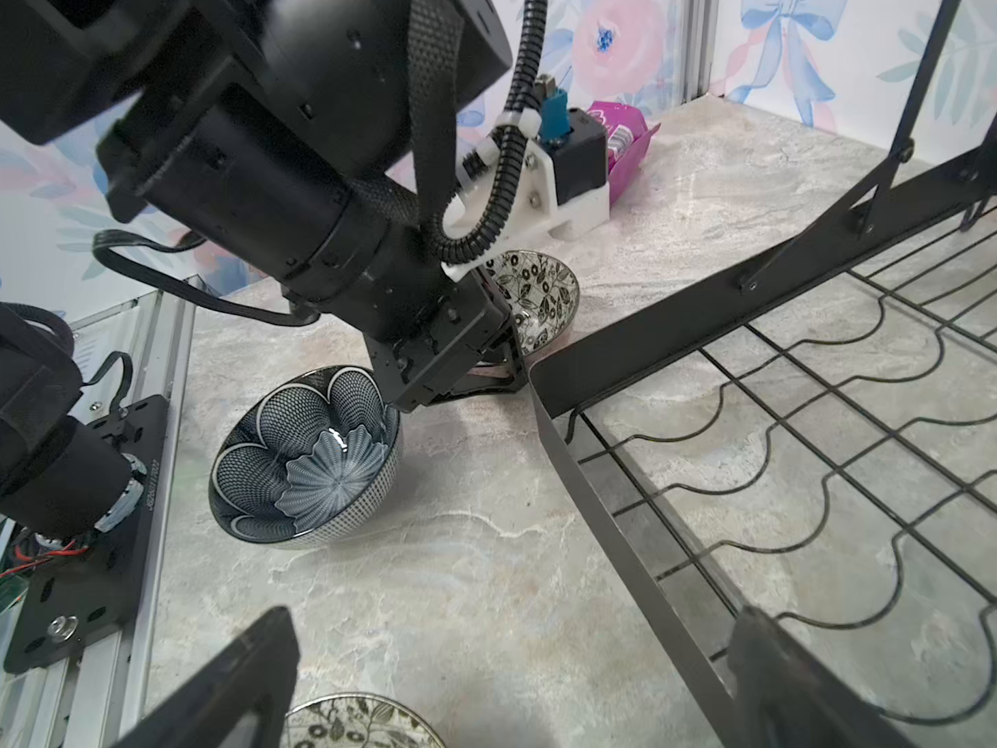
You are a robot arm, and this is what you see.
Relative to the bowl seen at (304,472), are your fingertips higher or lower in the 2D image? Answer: Lower.
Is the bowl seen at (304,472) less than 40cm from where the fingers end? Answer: Yep.
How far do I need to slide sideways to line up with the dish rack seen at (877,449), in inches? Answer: right by 7.8
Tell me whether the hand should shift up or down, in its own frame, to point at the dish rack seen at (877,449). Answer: down
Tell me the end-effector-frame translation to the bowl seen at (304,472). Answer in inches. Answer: left by 5.9, down by 4.3, forward by 7.4
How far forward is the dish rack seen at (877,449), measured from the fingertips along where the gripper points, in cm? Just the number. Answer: 14.8
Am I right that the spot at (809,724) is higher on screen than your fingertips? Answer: Nope.
